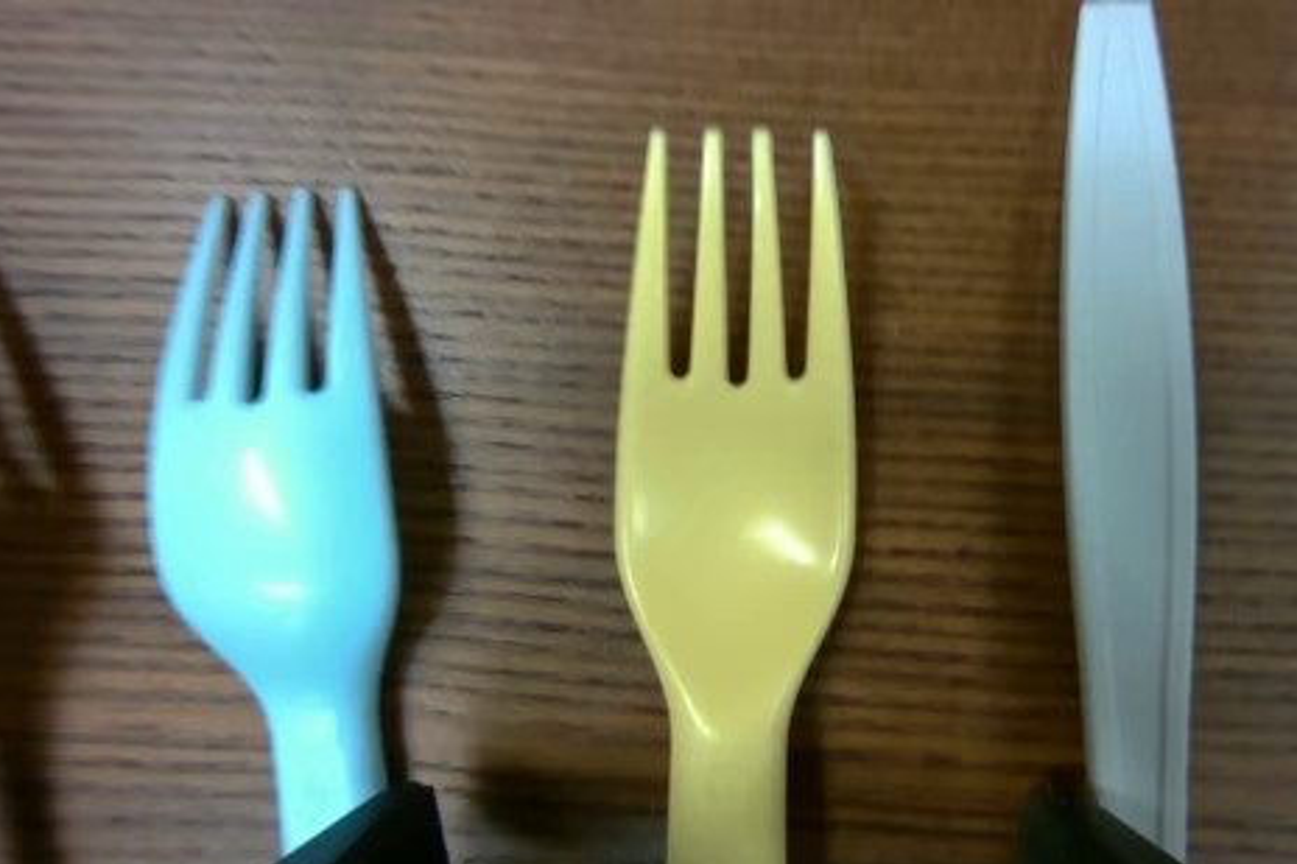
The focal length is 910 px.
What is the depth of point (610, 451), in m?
0.103
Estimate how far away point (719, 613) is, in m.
0.098
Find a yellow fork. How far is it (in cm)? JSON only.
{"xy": [733, 476], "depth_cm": 9.9}
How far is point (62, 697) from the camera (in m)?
0.107
